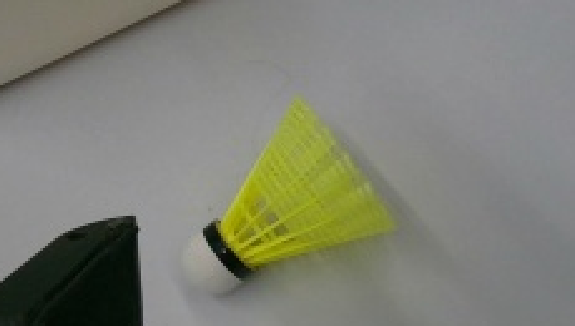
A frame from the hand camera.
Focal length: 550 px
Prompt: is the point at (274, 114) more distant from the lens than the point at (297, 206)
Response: Yes.

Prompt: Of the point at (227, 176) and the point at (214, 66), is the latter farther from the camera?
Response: Yes.

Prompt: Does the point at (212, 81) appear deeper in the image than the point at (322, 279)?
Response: Yes.

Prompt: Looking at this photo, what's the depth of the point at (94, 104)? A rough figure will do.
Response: About 287 millimeters.

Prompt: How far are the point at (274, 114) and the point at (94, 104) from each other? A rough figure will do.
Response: About 94 millimeters.

